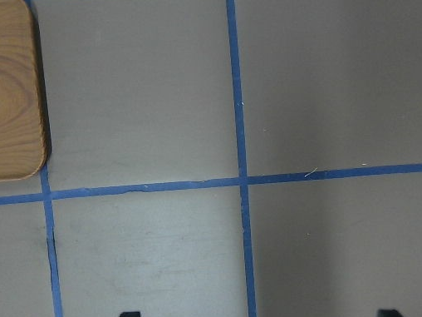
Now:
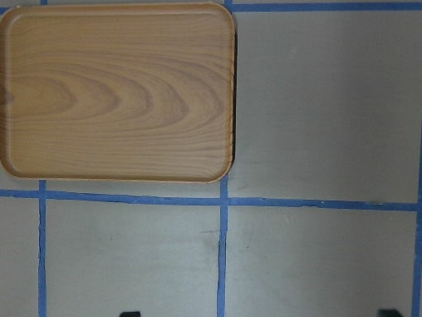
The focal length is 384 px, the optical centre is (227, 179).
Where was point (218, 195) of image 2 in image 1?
[39, 191]
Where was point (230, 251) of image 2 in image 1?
[59, 247]
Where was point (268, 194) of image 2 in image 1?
[91, 183]
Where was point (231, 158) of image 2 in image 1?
[43, 150]
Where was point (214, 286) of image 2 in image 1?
[48, 284]
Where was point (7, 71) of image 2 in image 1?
out of view
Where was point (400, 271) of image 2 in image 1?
[231, 247]
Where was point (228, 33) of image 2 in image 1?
[27, 21]
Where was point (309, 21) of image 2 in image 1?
[109, 1]
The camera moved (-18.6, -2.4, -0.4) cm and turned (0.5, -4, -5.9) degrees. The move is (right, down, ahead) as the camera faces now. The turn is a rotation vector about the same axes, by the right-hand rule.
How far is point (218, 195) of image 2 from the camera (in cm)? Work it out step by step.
Same point in image 1: (39, 191)
Lens distortion: small
Corrected for the turn = (39, 191) rotated by (-0.5, 4, 5.9) degrees = (71, 176)
Shift in x = 71 - 218 = -147 px
Pixels from centre = 71 - 227 = -156 px
Depth = (focal length * move right - pixels from centre * move ahead) / shift = (384 * (-18.6) - (-156) * (-0.4)) / (-147) = (-7142.4 - 62.4) / (-147) = -7204.8 / (-147) = 49.0 cm
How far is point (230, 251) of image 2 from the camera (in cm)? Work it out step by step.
Same point in image 1: (59, 247)
Lens distortion: small
Corrected for the turn = (59, 247) rotated by (-0.5, 4, 5.9) degrees = (84, 233)
Shift in x = 84 - 230 = -146 px
Pixels from centre = 84 - 227 = -143 px
Depth = (focal length * move right - pixels from centre * move ahead) / shift = (384 * (-18.6) - (-143) * (-0.4)) / (-146) = (-7142.4 - 57.2) / (-146) = -7199.6 / (-146) = 49.3 cm
